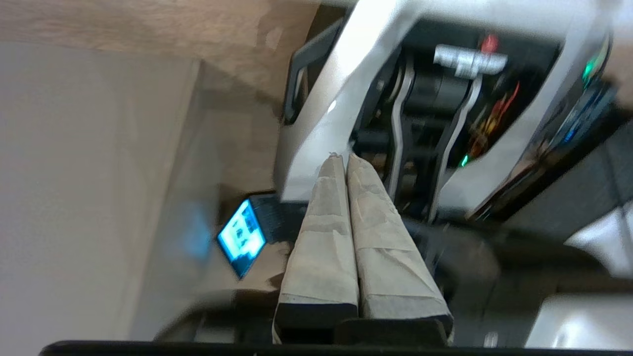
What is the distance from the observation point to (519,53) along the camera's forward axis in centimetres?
50.3

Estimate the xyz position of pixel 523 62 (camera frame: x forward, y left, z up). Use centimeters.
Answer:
(51.8, -33.9, 19.6)

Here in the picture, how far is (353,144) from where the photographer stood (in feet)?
2.07

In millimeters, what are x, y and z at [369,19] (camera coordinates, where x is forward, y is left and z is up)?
(452, -76, 230)

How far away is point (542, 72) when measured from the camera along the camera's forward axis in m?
0.54

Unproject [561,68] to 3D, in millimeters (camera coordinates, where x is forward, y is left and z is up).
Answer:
(535, -413, 191)

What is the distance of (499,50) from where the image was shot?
0.49 metres

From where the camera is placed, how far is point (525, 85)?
0.56 metres

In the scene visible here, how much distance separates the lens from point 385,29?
1.457ft

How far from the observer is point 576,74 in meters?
0.55

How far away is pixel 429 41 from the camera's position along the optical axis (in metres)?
0.47

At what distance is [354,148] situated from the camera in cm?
64.0
